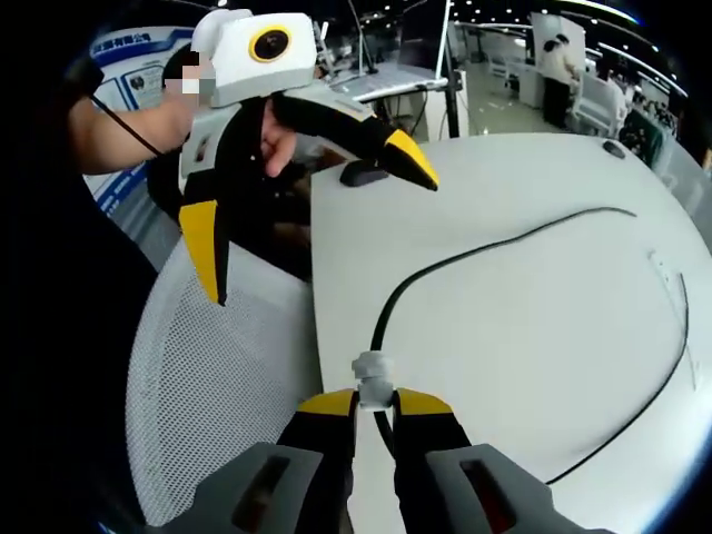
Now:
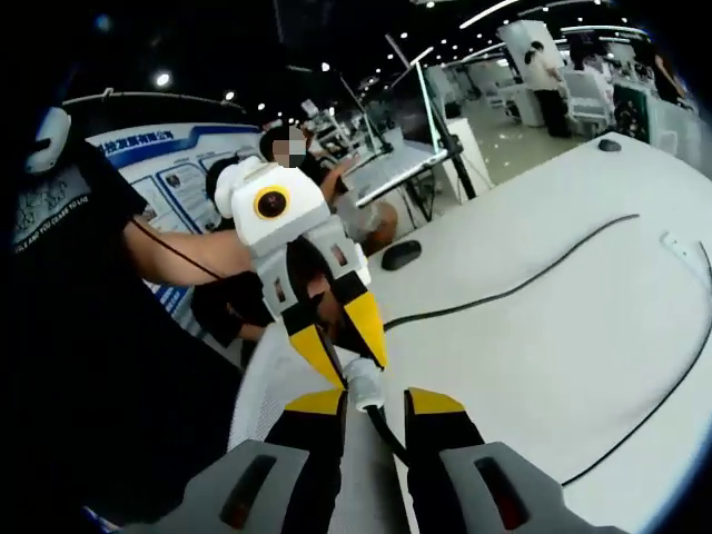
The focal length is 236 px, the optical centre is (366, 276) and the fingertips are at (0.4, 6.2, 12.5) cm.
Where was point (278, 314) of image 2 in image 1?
[185, 176]
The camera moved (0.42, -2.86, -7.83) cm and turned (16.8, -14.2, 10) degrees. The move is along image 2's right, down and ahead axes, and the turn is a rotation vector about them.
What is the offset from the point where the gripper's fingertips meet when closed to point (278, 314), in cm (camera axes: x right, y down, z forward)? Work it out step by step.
Match in image 1: (185, 176)
Lens distortion: too large to triangulate
Depth ≈ 16.4 cm
Right of the camera ≈ -6.5 cm
Down from the camera ≈ 2.8 cm
From the fingertips = (right, down, depth) - fingertips = (-6.5, 2.8, 16.4) - (0.4, 6.2, 12.5) = (-6.9, -3.4, 3.9) cm
If I closed now, would that point be between the fingertips? no
